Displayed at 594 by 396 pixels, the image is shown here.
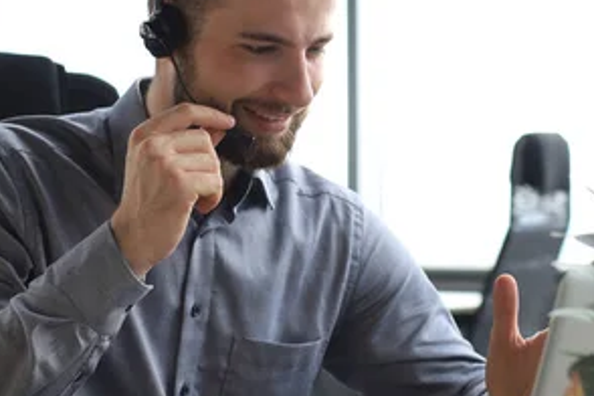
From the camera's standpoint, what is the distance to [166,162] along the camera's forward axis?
57.4 inches

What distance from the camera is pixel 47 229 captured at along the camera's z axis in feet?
5.58

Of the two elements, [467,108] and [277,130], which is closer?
[277,130]

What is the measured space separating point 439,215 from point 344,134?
0.44 metres

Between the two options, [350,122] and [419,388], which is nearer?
[419,388]

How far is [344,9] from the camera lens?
16.5 feet

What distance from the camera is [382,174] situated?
499cm

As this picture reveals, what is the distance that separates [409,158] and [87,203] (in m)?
3.25

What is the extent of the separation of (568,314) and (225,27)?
32.7 inches

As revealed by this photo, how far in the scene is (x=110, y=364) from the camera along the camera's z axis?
66.8 inches

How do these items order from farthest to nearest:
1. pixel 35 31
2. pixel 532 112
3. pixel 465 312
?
1. pixel 35 31
2. pixel 532 112
3. pixel 465 312

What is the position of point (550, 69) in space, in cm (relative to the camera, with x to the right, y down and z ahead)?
(76, -38, 463)

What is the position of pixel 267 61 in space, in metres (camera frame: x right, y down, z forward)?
(-0.03, -0.16, 1.77)

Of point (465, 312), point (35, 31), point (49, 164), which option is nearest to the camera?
point (49, 164)

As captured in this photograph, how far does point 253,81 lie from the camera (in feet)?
5.84

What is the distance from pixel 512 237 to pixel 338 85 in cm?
177

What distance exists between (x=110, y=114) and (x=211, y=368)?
33cm

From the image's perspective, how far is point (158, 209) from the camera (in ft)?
4.70

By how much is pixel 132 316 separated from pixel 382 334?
1.20 feet

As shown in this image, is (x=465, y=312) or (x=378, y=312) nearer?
(x=378, y=312)

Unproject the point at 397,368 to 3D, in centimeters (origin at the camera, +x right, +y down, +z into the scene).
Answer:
(12, 21, 190)

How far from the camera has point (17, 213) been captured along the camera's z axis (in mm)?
1666

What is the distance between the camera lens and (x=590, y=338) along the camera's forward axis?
1.11 metres
